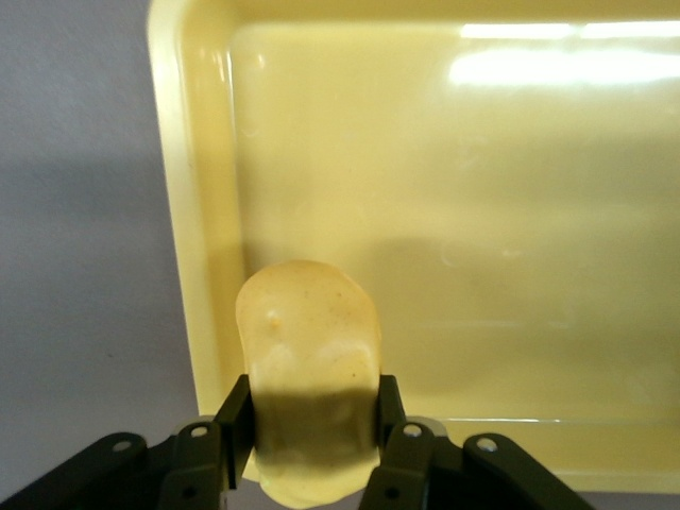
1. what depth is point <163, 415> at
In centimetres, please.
About 26.9cm.
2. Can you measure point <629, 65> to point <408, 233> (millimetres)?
About 130mm.
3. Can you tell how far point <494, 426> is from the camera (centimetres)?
About 25.4cm.
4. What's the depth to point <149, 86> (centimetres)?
About 20.7cm.
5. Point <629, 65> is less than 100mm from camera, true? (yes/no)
No.
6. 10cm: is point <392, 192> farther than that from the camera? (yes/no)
Yes.
